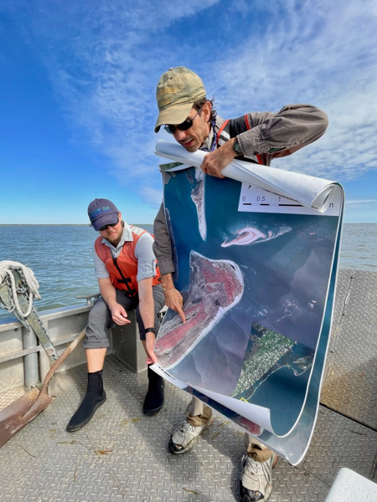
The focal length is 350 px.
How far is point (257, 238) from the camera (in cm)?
113.0
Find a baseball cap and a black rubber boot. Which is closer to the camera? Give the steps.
Baseball cap: at (177, 95), depth: about 110.8 cm
Black rubber boot: at (89, 402), depth: about 174.4 cm
Comparison: 110.8 < 174.4
Answer: baseball cap
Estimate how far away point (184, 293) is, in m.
1.402
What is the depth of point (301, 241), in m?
1.027
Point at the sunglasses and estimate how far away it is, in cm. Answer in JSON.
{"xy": [183, 125], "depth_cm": 115.0}
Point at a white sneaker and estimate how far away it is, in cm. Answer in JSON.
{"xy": [186, 436], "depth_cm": 148.0}
